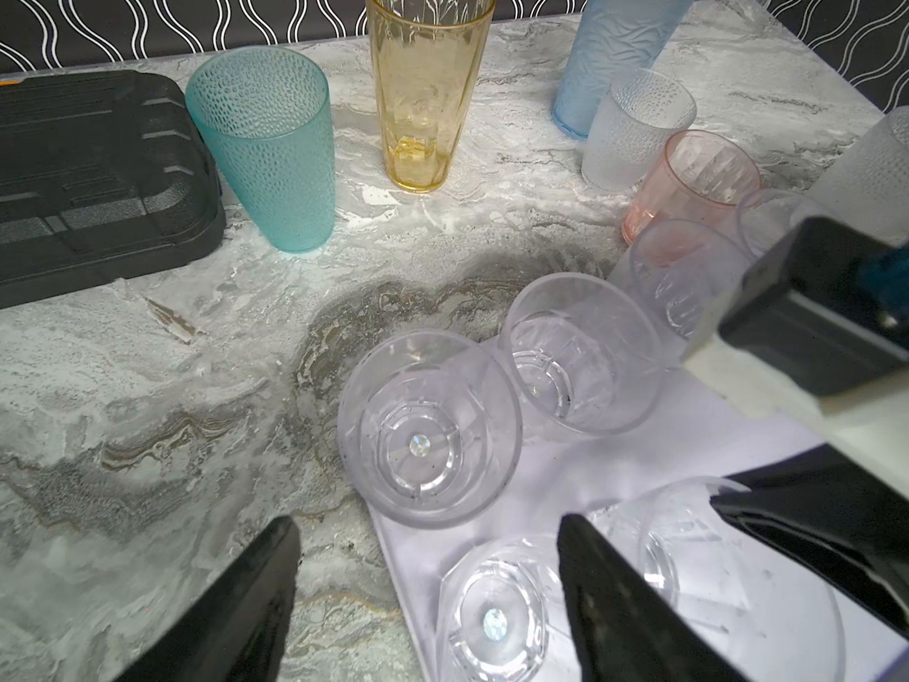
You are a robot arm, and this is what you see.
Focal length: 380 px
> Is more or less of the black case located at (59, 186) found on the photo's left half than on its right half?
More.
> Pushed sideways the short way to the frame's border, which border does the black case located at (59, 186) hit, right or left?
Left.
